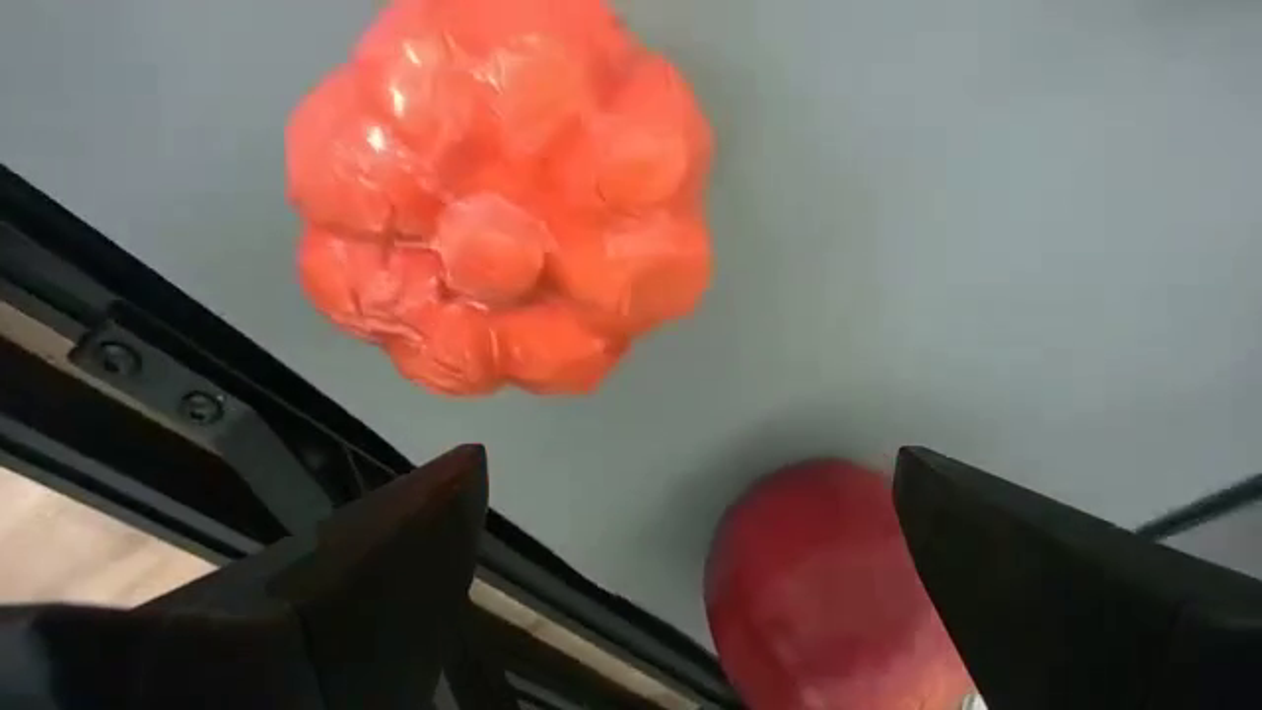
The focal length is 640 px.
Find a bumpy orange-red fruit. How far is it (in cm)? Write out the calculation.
Pixel: (495, 188)
Opposite edges: (290, 198), (702, 198)
Apparent size = 702 - 290 = 412 px
Real size ≈ 6.6 cm
Depth = focal length × real size / apparent size = 640 × 6.6 / 412 = 10.3 cm
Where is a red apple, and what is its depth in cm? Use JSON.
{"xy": [819, 580], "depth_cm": 15.1}
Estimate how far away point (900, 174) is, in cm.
14.7
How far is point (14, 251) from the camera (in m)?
0.136
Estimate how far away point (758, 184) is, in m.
0.145
